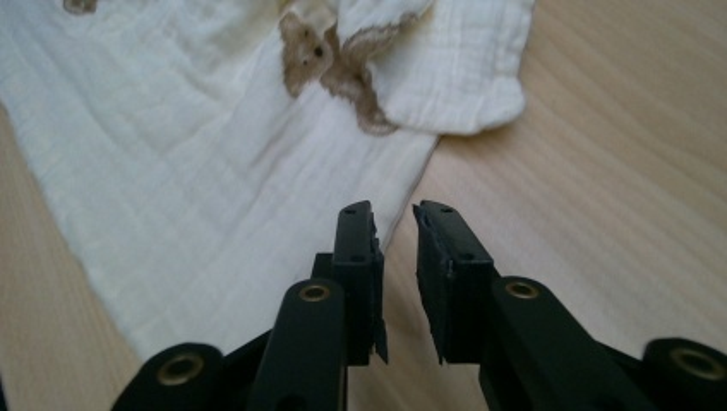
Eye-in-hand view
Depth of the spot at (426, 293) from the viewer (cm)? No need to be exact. approximately 9 cm
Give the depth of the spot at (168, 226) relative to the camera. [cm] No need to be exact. approximately 14 cm
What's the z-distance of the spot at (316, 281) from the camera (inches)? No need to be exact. approximately 3 in
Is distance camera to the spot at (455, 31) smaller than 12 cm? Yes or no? no
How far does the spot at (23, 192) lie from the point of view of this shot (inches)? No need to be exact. approximately 6 in
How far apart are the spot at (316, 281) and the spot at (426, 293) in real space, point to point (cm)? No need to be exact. approximately 3 cm
